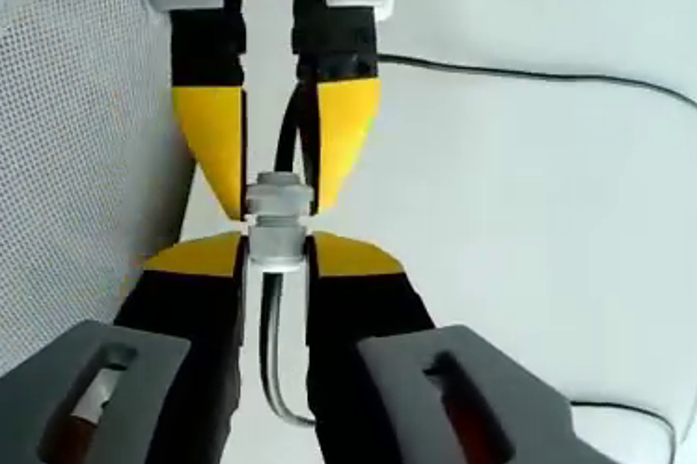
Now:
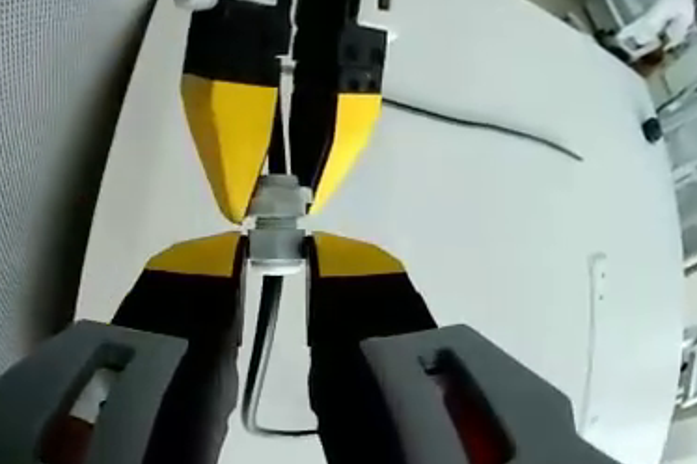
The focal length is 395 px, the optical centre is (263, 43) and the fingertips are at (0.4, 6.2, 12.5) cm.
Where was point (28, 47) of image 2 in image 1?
[109, 69]
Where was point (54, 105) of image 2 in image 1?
[141, 117]
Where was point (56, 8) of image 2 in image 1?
[128, 30]
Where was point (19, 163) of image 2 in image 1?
[112, 172]
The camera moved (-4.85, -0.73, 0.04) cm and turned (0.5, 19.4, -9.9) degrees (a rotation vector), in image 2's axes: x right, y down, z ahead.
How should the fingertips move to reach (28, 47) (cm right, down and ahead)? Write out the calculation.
Match in image 1: (109, 69)
Lens distortion: too large to triangulate
Depth: about 20.9 cm
Right of the camera: about -14.2 cm
Down from the camera: about 0.3 cm
From the fingertips = (right, down, depth) - fingertips = (-14.2, 0.3, 20.9) - (0.4, 6.2, 12.5) = (-14.6, -5.9, 8.4) cm
Between the fingers? no
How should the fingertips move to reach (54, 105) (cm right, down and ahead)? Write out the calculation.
Match in image 1: (141, 117)
Lens distortion: too large to triangulate
Depth: about 23.2 cm
Right of the camera: about -13.7 cm
Down from the camera: about 4.1 cm
From the fingertips = (right, down, depth) - fingertips = (-13.7, 4.1, 23.2) - (0.4, 6.2, 12.5) = (-14.1, -2.1, 10.7) cm
Between the fingers? no
